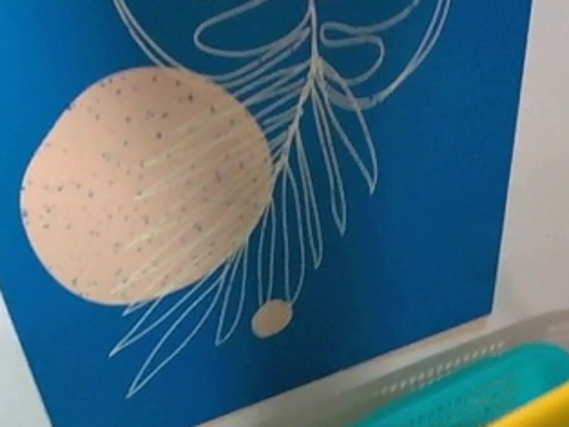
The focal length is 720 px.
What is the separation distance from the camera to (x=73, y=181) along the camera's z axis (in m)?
0.45

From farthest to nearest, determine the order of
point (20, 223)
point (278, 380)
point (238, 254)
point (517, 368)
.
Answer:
point (517, 368)
point (278, 380)
point (238, 254)
point (20, 223)

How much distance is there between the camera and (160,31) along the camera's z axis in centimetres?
43.2

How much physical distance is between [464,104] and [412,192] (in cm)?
7.9

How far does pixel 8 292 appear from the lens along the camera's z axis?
463 millimetres

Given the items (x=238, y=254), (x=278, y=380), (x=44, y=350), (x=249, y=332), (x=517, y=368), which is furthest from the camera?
(x=517, y=368)

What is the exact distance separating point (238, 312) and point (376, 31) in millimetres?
231

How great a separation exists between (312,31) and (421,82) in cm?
10.1

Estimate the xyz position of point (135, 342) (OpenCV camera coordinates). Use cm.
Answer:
(-11.2, 9.7, 52.7)

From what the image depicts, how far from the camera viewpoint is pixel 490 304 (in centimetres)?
68.7

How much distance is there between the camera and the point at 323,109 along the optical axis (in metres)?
0.51

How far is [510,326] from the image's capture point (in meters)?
0.72

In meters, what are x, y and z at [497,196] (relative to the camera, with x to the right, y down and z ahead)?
(0.183, -0.014, 0.622)

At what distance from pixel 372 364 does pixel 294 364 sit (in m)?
0.09

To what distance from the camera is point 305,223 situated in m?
0.55

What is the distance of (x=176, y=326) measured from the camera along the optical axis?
537 millimetres

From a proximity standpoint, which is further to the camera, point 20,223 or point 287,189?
point 287,189

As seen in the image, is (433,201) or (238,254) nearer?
(238,254)

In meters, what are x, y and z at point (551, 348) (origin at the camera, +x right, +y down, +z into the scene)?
(0.253, 0.128, 0.675)

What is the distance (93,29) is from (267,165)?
0.15 metres

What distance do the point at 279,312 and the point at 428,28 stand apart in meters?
0.24

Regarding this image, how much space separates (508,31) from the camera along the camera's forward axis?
21.43 inches

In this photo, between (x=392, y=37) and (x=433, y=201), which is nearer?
(x=392, y=37)
